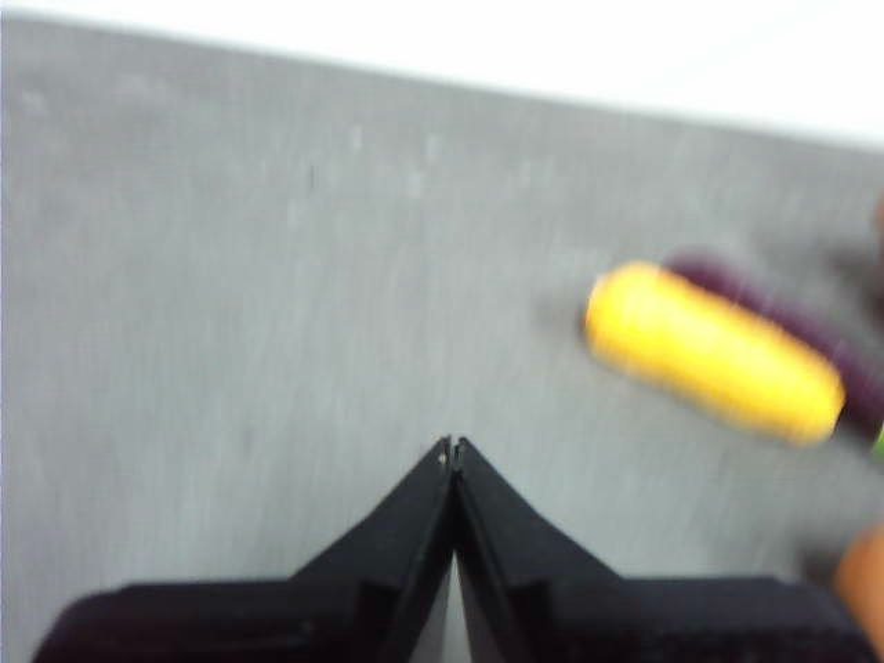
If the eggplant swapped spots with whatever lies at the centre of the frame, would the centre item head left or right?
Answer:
Right
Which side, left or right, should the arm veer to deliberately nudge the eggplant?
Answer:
Right
